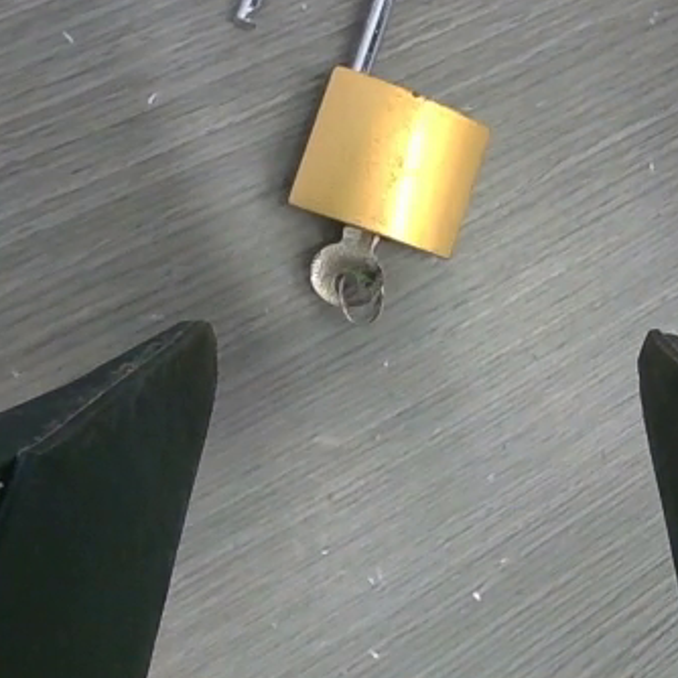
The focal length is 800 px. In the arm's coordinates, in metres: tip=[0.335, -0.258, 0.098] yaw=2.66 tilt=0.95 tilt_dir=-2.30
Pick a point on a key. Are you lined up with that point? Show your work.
Key: at (350, 277)
Where the gripper would land if it went straight down: (333, 320)
Error right in the picture ≈ 0.002 m
Error up in the picture ≈ 0.012 m
Picture right, in the arm's axes = (cos(yaw), sin(yaw)) = (cos(2.66), sin(2.66)) = (-0.886, 0.463)
Picture up, in the arm's axes = (-sin(yaw), cos(yaw)) = (-0.463, -0.886)
Move = error right × picture right + error up × picture up = 0.002 × (-0.886, 0.463) + 0.012 × (-0.463, -0.886) = (-0.007, -0.010) m
New position = tip + move = (0.335, -0.258) + (-0.007, -0.010) = (0.328, -0.268) m
Distance to move = √((-0.007)² + (-0.010)²) = 0.012 m
Lined up (within 0.02 m)? 0.012 < 0.02, so yes
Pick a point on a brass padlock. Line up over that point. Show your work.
Brass padlock: at (388, 161)
Where the gripper would land if it went straight down: (333, 320)
Error right in the picture ≈ 0.009 m
Error up in the picture ≈ 0.043 m
Picture right, in the arm's axes = (cos(yaw), sin(yaw)) = (cos(2.66), sin(2.66)) = (-0.886, 0.463)
Picture up, in the arm's axes = (-sin(yaw), cos(yaw)) = (-0.463, -0.886)
Move = error right × picture right + error up × picture up = 0.009 × (-0.886, 0.463) + 0.043 × (-0.463, -0.886) = (-0.028, -0.034) m
New position = tip + move = (0.335, -0.258) + (-0.028, -0.034) = (0.307, -0.292) m
Distance to move = √((-0.028)² + (-0.034)²) = 0.044 m
Lined up to begin with (within 0.02 m)? 0.044 ≥ 0.02, so no
